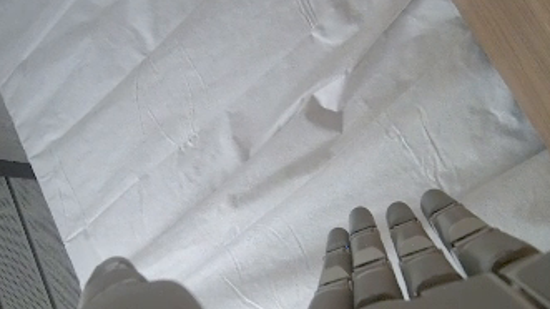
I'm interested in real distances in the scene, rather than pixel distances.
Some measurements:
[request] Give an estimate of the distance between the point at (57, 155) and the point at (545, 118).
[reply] The straight-line distance between the point at (57, 155) and the point at (545, 118) is 91.4 centimeters.
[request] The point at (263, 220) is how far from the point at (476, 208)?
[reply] distance from the point at (476, 208) to the point at (263, 220) is roughly 34.0 centimeters
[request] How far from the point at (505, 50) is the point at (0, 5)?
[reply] From the point at (0, 5) to the point at (505, 50) it is 109.0 centimeters.
